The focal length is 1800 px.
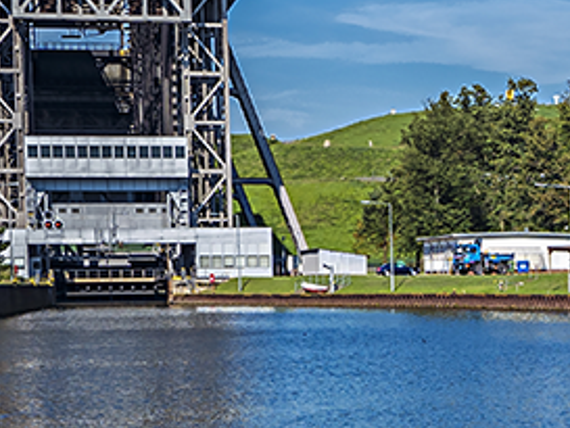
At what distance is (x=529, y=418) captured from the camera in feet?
139

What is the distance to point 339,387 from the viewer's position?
5359 centimetres

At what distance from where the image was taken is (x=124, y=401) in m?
48.9

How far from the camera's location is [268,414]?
45317mm

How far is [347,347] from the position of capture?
74.5m

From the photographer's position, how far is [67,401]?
48925 mm

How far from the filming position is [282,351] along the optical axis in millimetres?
71988

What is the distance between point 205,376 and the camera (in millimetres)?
58341
